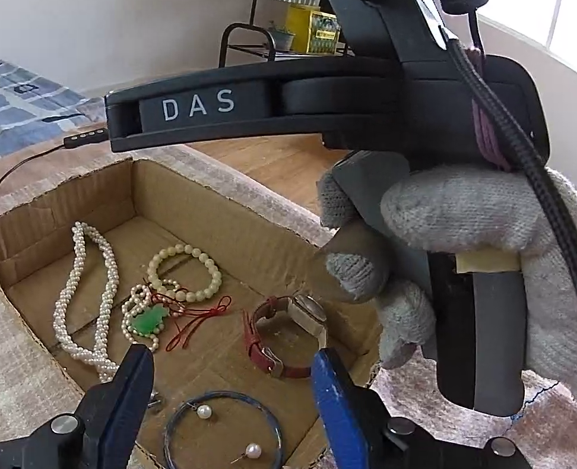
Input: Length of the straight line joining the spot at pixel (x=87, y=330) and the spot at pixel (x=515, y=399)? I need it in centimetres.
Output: Approximately 25.3 centimeters.
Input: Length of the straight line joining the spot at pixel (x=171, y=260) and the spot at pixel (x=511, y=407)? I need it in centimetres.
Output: Approximately 26.6 centimeters.
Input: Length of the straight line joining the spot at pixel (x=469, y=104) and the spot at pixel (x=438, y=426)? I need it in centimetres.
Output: Approximately 23.6 centimeters.
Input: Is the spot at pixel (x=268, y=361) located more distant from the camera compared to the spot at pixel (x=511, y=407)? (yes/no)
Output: yes
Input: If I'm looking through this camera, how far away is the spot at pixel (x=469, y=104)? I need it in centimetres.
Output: I'd say 7.8 centimeters.
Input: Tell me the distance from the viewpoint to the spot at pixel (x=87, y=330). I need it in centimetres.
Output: Looks like 21.9 centimeters.
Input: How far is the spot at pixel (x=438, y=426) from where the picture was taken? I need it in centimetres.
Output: Around 22.7 centimeters.
